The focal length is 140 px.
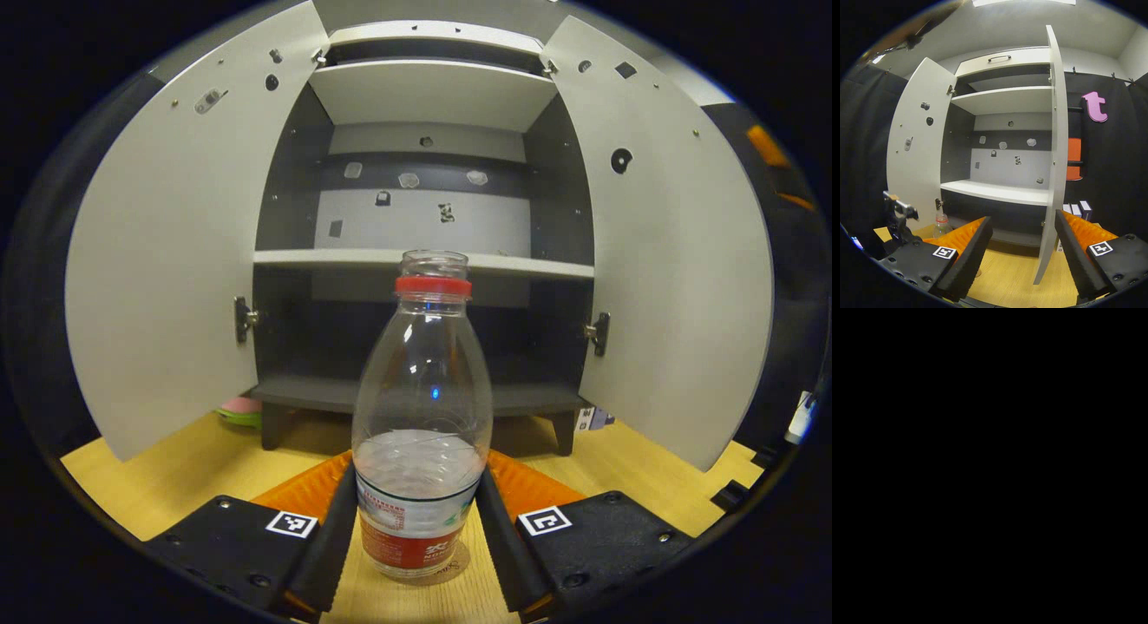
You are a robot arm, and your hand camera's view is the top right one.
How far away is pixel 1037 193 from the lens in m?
0.56

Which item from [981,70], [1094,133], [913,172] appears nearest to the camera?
[913,172]

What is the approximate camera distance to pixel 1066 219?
0.347ft

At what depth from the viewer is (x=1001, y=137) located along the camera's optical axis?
0.85 meters

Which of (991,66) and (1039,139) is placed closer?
(991,66)

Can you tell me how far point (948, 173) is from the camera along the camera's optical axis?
69.1 centimetres

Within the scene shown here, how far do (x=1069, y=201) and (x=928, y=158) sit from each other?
86.4 cm

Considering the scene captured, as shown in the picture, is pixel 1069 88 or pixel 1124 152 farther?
pixel 1069 88

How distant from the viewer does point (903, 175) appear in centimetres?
42.0

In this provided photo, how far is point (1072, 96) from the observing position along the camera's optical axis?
78.9 cm

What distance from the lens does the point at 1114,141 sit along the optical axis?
639 mm

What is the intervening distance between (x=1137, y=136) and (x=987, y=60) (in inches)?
43.95

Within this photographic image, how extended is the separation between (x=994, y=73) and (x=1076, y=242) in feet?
2.47

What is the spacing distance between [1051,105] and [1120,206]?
917 mm

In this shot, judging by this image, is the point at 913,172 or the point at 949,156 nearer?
the point at 913,172

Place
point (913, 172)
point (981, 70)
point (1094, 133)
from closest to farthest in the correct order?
1. point (913, 172)
2. point (981, 70)
3. point (1094, 133)

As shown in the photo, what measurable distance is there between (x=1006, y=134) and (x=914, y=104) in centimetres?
57.0

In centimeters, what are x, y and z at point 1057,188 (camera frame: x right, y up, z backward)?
(9.1, -5.7, -17.6)

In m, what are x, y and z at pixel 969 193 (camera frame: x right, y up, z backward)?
(-0.107, -0.182, -0.544)

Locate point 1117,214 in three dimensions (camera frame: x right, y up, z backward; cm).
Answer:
(84.3, -49.5, -56.8)

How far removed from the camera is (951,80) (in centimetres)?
60.4

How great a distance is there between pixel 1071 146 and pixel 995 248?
2.661 ft

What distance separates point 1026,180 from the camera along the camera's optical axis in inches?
30.59
